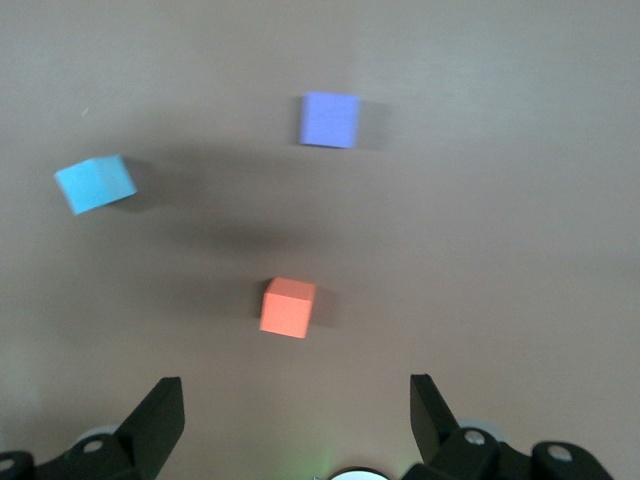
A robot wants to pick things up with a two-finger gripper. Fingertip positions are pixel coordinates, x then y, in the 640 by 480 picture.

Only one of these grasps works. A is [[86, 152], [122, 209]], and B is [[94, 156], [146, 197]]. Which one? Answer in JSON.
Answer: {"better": "A", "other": "slips"}

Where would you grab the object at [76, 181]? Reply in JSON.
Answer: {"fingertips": [[74, 161], [128, 199]]}

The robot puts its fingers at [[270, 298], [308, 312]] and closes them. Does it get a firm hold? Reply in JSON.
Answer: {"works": false, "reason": "too_narrow"}

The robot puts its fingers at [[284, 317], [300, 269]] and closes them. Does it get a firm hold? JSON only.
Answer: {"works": false, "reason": "finger_hits_object"}

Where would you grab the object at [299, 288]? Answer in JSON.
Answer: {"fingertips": [[261, 300], [317, 312]]}

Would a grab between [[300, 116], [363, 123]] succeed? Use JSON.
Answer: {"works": true}

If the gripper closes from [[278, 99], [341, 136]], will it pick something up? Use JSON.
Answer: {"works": false, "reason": "finger_hits_object"}

